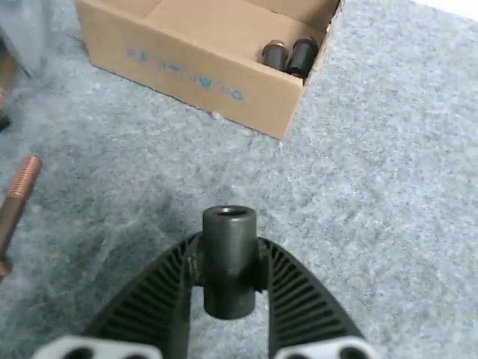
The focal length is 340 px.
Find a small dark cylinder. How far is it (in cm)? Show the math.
Position in the image: (229, 241)
Opposite edges: (228, 206), (233, 318)
Size in pixels = sqrt((233 - 228)^2 + (318 - 206)^2) = 112 px
Real size ≈ 3.8 cm
Depth = focal length * real size / size in pixels = 340 * 3.8 / 112 = 11.5 cm
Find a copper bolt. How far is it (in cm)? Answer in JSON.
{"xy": [12, 209], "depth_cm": 17.4}
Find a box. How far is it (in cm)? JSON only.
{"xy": [195, 50], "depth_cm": 19.9}
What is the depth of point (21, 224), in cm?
17.7
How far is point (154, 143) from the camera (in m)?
0.217
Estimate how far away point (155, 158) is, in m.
0.211
